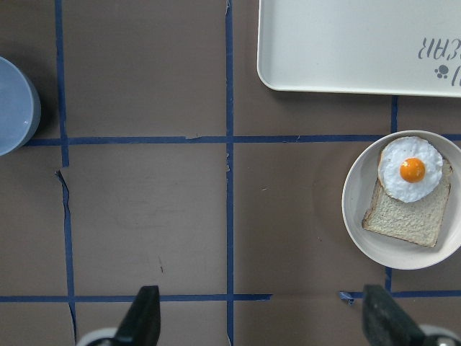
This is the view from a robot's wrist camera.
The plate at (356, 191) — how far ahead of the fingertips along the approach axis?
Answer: 0.329 m.
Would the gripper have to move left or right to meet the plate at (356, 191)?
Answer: That's right.
